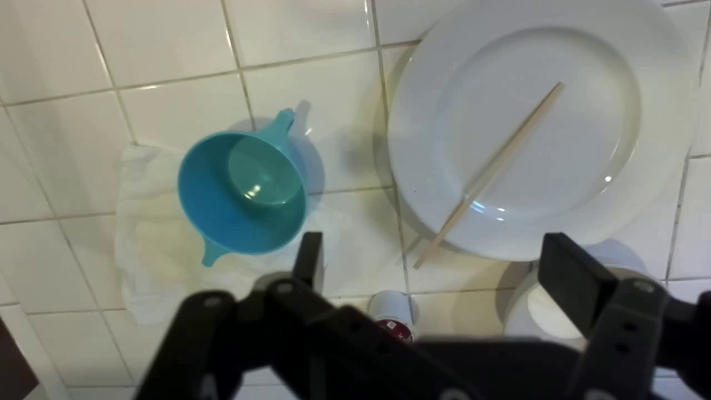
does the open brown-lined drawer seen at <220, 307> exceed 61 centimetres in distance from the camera I can't find the open brown-lined drawer in this picture.
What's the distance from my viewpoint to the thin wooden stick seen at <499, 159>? About 31.9 centimetres.
